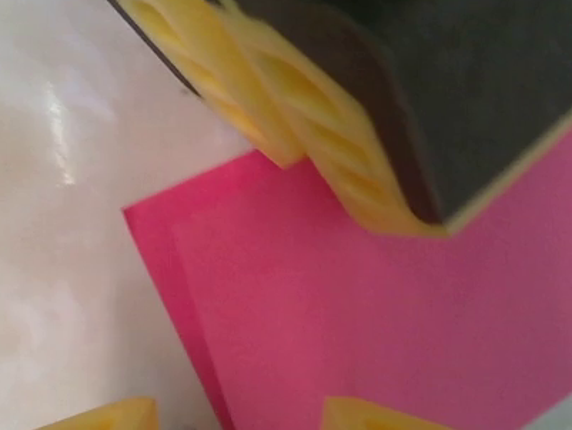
In this photo, of the surface at (22,29) and the surface at (519,213), the more distant one is the surface at (519,213).
Of the surface at (552,182) and the surface at (110,132), the camera is farther from the surface at (552,182).
Of the surface at (72,327) and the surface at (408,326), the one sitting further away is the surface at (408,326).
